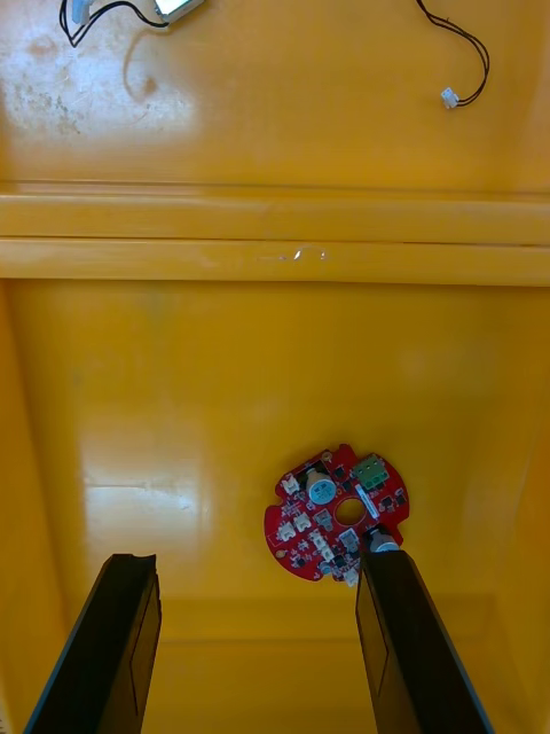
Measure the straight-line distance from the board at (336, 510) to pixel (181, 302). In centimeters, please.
15.6
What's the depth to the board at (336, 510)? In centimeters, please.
27.6
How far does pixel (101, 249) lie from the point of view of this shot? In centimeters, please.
16.4
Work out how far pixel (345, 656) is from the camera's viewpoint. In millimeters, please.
318
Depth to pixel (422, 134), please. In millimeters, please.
213
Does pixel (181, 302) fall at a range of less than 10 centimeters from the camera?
no
